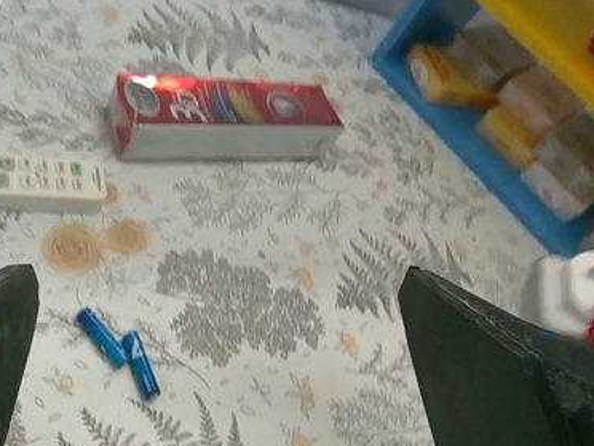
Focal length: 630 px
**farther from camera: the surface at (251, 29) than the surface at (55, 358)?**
yes

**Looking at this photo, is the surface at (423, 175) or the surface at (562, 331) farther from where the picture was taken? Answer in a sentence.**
Checking the surface at (423, 175) against the surface at (562, 331), the farther from the camera turns out to be the surface at (423, 175).

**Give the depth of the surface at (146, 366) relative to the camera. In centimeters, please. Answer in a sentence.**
The distance between the lens and the surface at (146, 366) is 38.1cm.

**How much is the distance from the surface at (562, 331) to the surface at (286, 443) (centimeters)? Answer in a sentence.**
The distance from the surface at (562, 331) to the surface at (286, 443) is 23.0cm.

